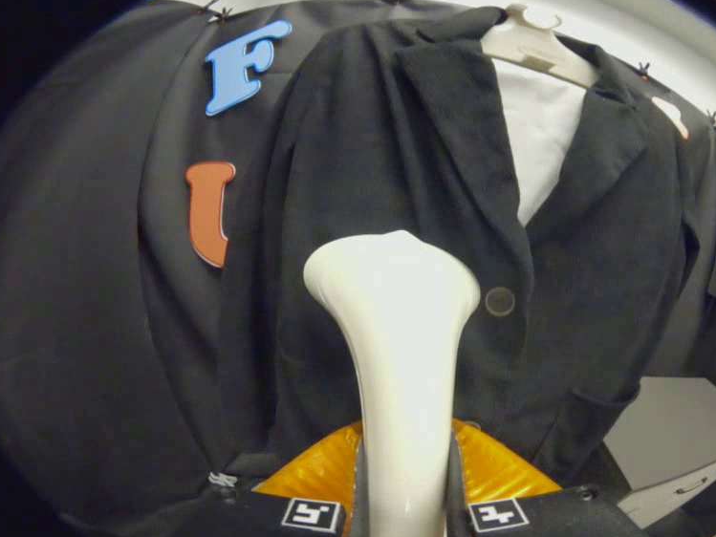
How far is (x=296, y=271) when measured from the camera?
207 mm

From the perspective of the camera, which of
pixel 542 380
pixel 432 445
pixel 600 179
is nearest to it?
pixel 432 445

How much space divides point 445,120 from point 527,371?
0.721 ft

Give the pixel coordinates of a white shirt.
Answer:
(544, 133)

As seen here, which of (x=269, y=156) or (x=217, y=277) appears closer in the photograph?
(x=269, y=156)

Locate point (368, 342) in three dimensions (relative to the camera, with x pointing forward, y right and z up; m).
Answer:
(0.119, 0.004, -0.033)

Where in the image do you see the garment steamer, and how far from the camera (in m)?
(398, 352), 0.113 m

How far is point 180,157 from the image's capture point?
66.8 centimetres

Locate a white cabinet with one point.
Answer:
(681, 448)

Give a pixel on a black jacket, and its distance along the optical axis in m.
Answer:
(384, 141), 0.194 m

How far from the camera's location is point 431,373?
11.0 centimetres

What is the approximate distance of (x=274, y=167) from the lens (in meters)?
0.214

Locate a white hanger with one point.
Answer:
(532, 45)

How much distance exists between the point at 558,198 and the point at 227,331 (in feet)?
0.927

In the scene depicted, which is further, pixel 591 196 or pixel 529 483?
pixel 591 196

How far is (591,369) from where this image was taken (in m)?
0.182

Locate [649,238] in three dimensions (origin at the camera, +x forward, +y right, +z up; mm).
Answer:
(165, 233, 38)

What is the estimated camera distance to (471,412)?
0.185 meters

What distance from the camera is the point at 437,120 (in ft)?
0.595

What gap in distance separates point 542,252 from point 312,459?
208mm

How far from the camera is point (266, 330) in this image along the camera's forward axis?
0.792ft

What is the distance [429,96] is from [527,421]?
30.1cm
